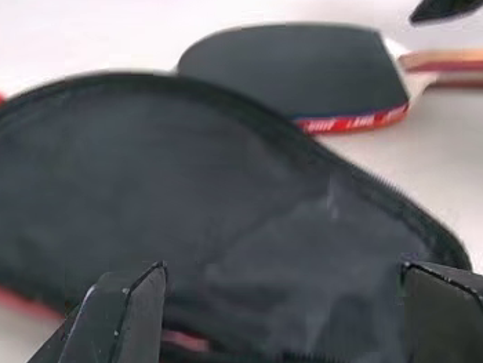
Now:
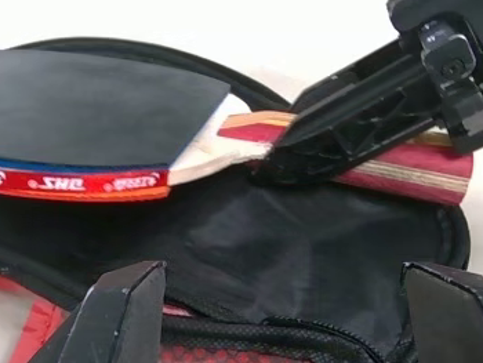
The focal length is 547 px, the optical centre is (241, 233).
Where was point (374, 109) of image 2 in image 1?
moved
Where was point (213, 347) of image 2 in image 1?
out of view
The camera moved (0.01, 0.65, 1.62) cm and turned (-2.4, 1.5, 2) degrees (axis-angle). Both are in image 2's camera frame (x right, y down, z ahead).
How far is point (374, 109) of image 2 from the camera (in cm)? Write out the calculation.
In image 1: it moved, so can't triangulate
Depth ≈ 19.0 cm
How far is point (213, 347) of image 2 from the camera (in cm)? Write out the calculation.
In image 1: out of view, so can't triangulate
Depth ≈ 16.6 cm
